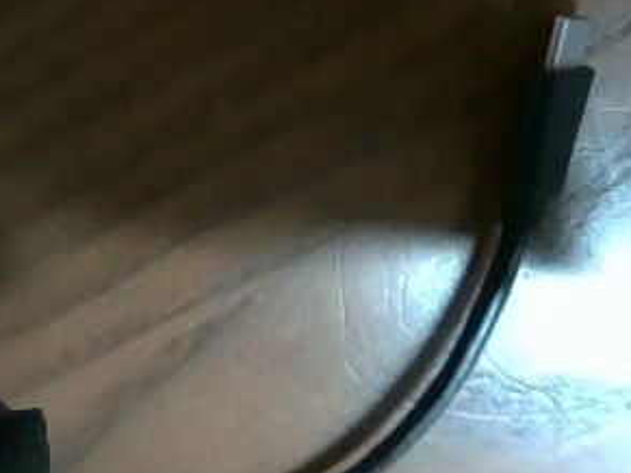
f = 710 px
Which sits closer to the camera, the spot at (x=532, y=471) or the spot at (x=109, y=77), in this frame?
spot at (x=109, y=77)
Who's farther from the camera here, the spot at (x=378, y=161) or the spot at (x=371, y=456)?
spot at (x=371, y=456)
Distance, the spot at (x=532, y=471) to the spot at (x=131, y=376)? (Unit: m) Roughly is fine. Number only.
0.08
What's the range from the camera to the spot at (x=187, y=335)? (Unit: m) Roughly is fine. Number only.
0.12
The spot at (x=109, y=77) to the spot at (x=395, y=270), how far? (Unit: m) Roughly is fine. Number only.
0.05
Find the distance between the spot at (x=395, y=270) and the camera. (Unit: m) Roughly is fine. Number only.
0.12
